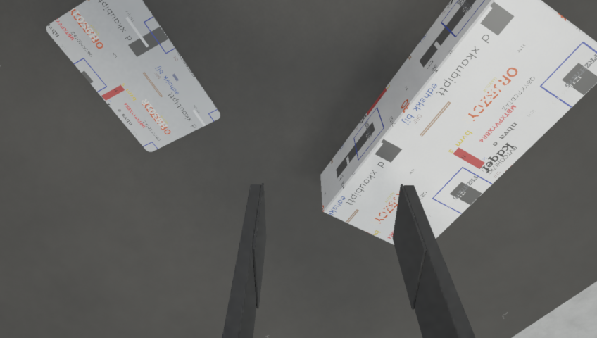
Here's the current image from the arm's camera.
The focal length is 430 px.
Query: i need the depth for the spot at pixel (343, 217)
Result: About 24.3 cm.
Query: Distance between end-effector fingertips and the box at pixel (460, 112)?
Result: About 10.2 cm.
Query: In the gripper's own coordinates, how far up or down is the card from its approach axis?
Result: Up by 1.0 cm.
